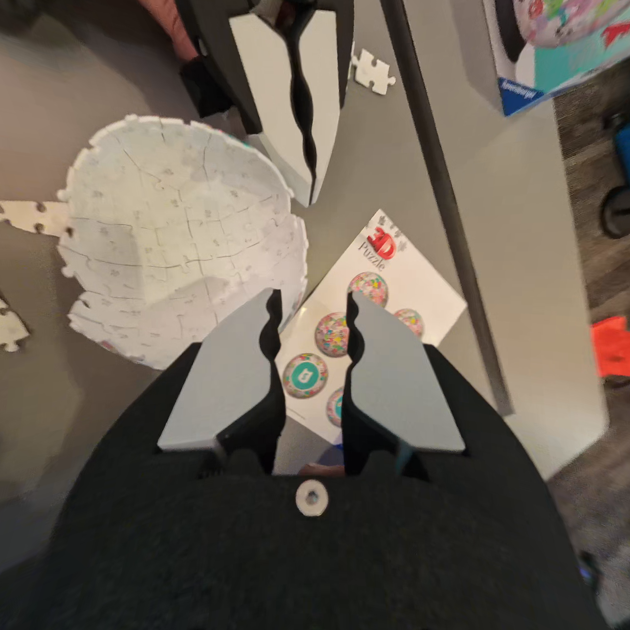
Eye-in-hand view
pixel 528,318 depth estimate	32.7 cm
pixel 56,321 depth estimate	19.4 cm
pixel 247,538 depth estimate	4.4 cm
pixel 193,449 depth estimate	6.1 cm
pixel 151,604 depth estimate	3.8 cm
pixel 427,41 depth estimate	24.3 cm
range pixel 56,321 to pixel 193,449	21.1 cm
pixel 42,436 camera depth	20.1 cm
